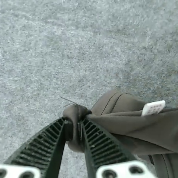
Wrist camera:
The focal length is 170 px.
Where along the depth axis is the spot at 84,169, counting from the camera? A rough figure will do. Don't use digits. Eight inches
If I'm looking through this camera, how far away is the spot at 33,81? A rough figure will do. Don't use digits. Eight inches
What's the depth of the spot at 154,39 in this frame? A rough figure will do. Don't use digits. Seven inches
